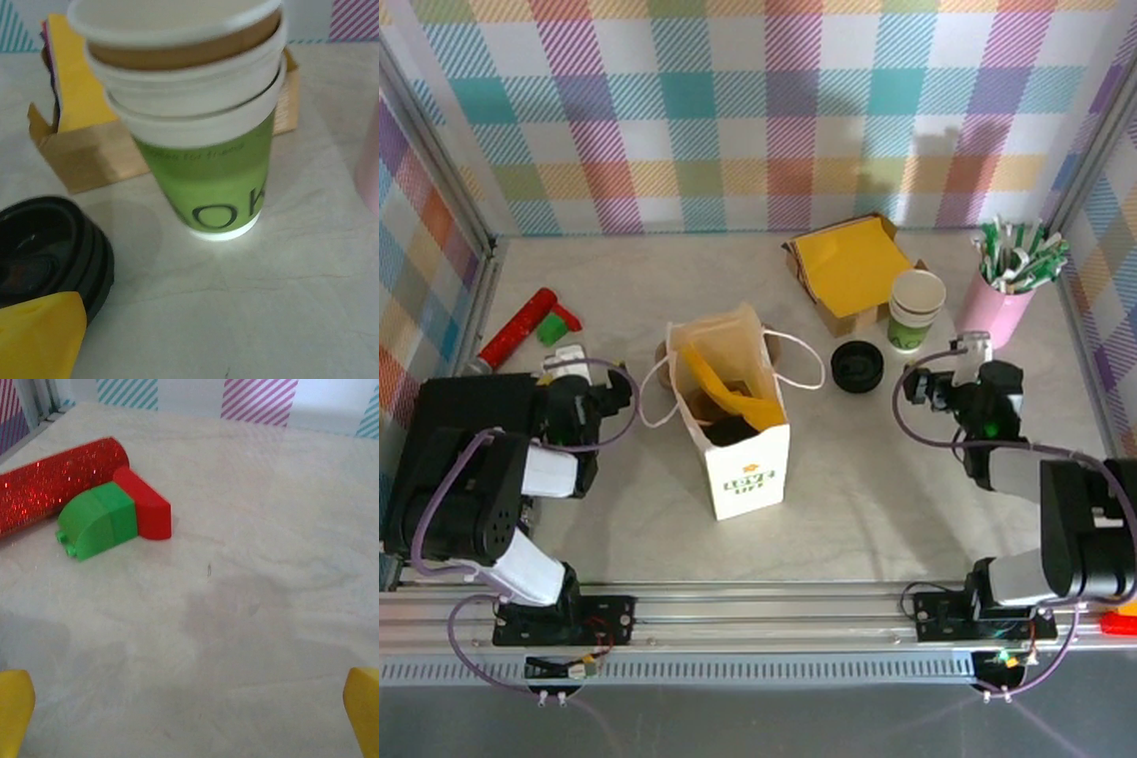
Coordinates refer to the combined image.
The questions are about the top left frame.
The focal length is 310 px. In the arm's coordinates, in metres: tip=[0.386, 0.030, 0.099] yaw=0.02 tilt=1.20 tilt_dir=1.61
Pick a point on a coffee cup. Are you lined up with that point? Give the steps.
Coffee cup: at (211, 174)
Going straight down, the gripper lands at: (250, 376)
Error right in the picture ≈ -0.013 m
Error up in the picture ≈ 0.071 m
Picture right, in the arm's axes = (cos(yaw), sin(yaw)) = (cos(0.02), sin(0.02)) = (1.000, 0.020)
Picture up, in the arm's axes = (-sin(yaw), cos(yaw)) = (-0.020, 1.000)
Move = error right × picture right + error up × picture up = -0.013 × (1.000, 0.020) + 0.071 × (-0.020, 1.000) = (-0.014, 0.071) m
New position = tip + move = (0.386, 0.030) + (-0.014, 0.071) = (0.372, 0.101) m
Length of the move = √((-0.014)² + 0.071²) = 0.072 m
Lined up (within 0.02 m)? 0.072 ≥ 0.02, so no
